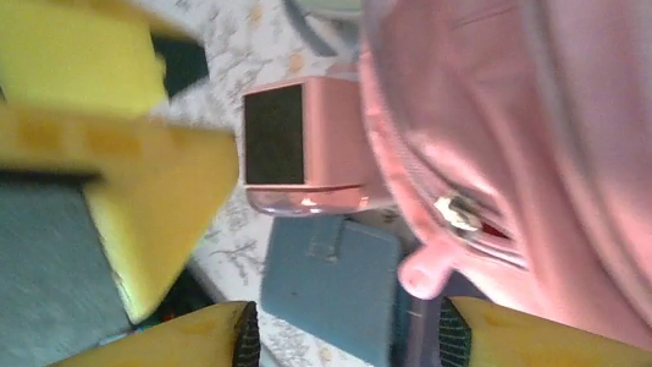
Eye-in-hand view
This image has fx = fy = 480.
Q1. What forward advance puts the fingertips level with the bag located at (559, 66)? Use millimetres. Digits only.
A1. 58

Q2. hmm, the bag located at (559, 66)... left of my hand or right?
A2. right

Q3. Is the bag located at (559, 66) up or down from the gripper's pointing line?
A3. up

